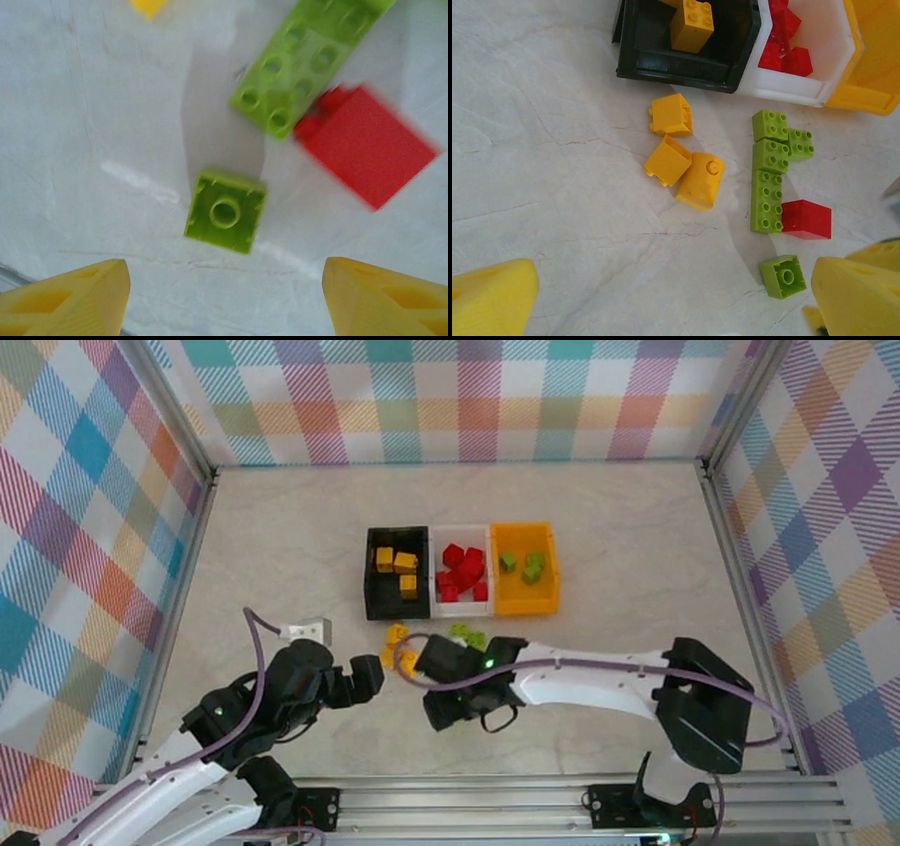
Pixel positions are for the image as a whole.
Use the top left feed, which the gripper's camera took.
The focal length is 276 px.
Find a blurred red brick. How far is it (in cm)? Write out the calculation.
Location: (363, 146)
Edges: (317, 102), (407, 182)
Span in the image = √((407 − 317)² + (182 − 102)²) = 120 px
True span ≈ 4.7 cm
Depth = focal length × true span ÷ span in the image = 276 × 4.7 ÷ 120 = 10.8 cm
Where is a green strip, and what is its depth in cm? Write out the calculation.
Location: (308, 63)
Edges: (280, 26), (336, 71)
Span in the image = √((336 − 280)² + (71 − 26)²) = 72 px
True span ≈ 3.1 cm
Depth = focal length × true span ÷ span in the image = 276 × 3.1 ÷ 72 = 11.9 cm
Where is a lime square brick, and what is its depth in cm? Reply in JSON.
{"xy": [226, 210], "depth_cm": 12.7}
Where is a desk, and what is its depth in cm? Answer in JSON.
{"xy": [105, 105], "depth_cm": 14.4}
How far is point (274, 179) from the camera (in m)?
0.139
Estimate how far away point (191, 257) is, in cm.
15.3
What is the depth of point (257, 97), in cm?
12.0
